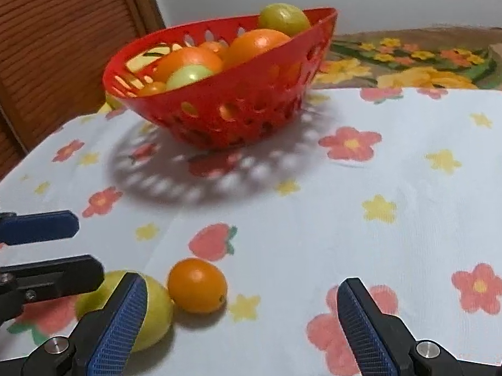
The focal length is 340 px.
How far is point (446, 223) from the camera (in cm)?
18.9
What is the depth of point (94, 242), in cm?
26.7
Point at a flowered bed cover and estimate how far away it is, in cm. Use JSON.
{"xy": [443, 69], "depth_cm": 89.7}
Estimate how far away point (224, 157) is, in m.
0.313
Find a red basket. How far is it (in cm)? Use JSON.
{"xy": [227, 106], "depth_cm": 25.7}
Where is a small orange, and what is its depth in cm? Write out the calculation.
Location: (196, 284)
Endpoints: (166, 286), (227, 286)
Size in the image = 227 − 166 = 61 px
Physical size ≈ 3.4 cm
Distance = focal length × physical size / size in the image = 340 × 3.4 / 61 = 19.0 cm
